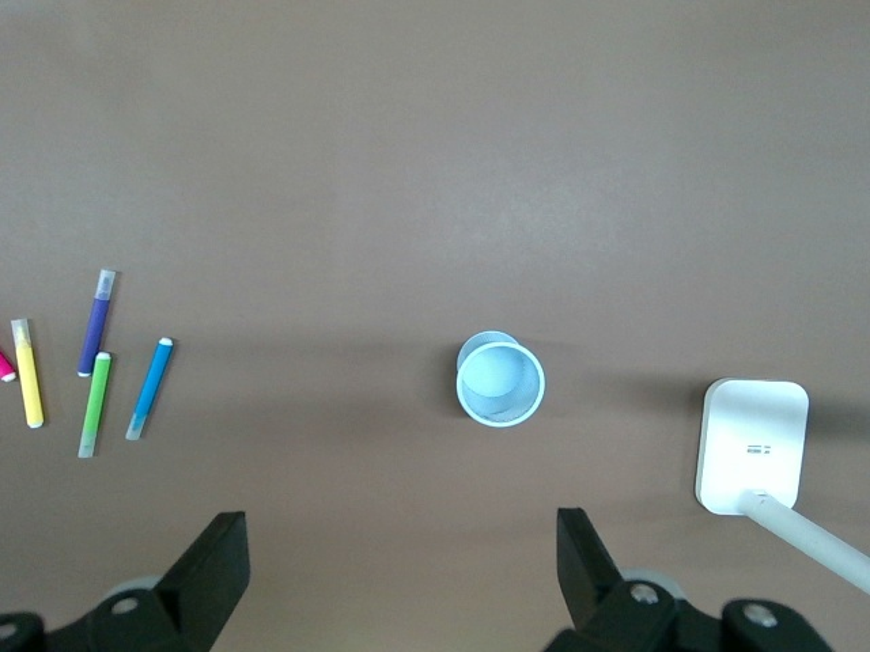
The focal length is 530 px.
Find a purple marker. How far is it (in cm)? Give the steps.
Location: (106, 277)
Endpoints: (84, 375), (109, 270)
Apparent size = sqrt((109 - 84)**2 + (375 - 270)**2) = 108 px
Real size ~ 12.9 cm
Distance = focal length * real size / apparent size = 530 * 12.9 / 108 = 63.3 cm
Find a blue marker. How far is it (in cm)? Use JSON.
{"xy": [165, 347], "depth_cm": 62.1}
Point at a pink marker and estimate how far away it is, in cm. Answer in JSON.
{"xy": [7, 374], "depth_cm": 63.2}
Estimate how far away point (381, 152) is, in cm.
60.6
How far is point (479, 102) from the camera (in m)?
0.60
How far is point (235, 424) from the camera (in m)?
0.64
